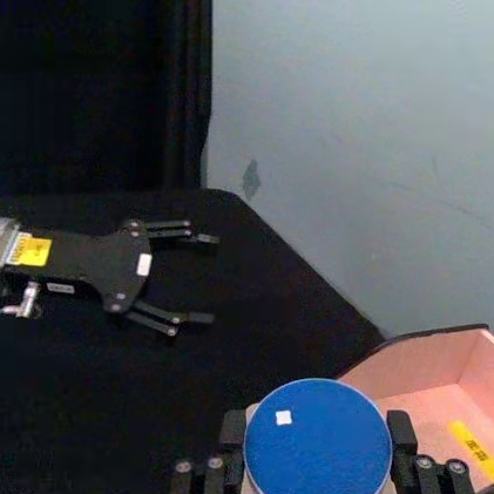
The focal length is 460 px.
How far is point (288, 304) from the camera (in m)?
0.576
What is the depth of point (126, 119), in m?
0.859
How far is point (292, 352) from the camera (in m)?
0.500
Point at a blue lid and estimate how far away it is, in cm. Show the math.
Position in the image: (317, 448)
Edges: (244, 449), (391, 449)
Size in the image = 391 - 244 = 147 px
Actual size ~ 4.6 cm
Depth = focal length * actual size / size in the image = 460 * 4.6 / 147 = 14.4 cm
